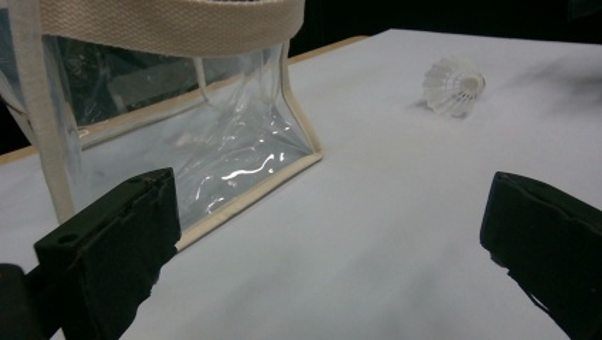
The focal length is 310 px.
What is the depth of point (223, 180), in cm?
26.9
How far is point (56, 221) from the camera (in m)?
0.255
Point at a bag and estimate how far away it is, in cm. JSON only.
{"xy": [195, 68], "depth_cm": 41.0}
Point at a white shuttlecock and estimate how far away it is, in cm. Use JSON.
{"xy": [446, 97], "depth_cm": 35.0}
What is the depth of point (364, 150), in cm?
29.6
